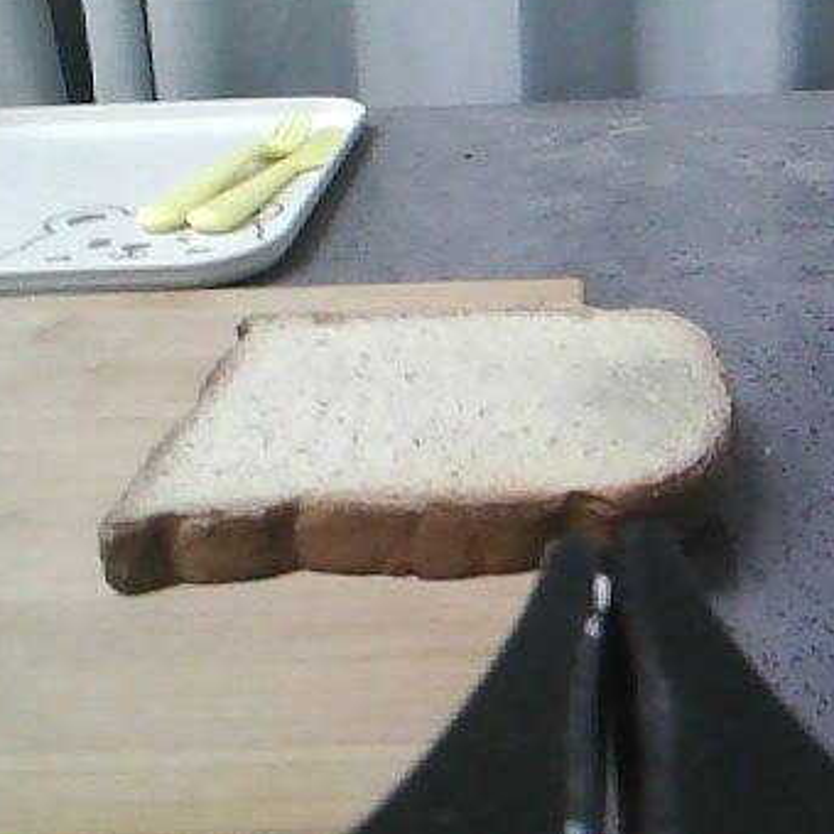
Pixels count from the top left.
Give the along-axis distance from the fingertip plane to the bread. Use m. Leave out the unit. 0.156
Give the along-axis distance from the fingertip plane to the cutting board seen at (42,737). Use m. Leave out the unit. 0.084
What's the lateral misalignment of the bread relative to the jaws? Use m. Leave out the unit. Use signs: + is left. 0.044
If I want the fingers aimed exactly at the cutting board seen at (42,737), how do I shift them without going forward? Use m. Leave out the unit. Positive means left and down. 0.106, 0.085
